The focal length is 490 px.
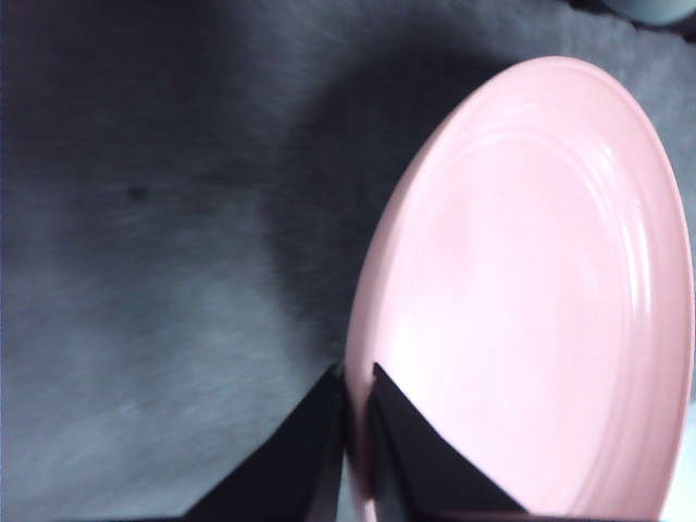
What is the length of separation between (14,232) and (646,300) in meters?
0.250

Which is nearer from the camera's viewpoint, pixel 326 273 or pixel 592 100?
pixel 592 100

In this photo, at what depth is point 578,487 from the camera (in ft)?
0.662

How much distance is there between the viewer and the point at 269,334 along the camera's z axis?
194 mm

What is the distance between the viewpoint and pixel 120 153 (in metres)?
0.163

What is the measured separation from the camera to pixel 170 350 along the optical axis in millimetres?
176

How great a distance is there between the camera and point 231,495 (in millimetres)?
72

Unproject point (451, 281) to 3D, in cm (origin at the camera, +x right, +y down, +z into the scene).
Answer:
(2.9, 0.6, 15.1)

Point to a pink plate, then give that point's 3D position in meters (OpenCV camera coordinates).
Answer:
(533, 306), at (0.066, 0.017, 0.185)

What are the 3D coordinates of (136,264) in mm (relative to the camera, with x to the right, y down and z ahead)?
(-75, 1, 168)

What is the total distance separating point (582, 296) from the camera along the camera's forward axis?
0.685ft

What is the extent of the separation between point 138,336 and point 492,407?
0.401 feet

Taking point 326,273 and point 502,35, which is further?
point 502,35

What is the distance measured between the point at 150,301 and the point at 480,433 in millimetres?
119

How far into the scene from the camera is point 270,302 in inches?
7.61

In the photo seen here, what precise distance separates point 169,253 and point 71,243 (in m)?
0.030

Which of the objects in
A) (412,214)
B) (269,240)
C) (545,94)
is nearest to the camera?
(412,214)

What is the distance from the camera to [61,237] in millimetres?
157
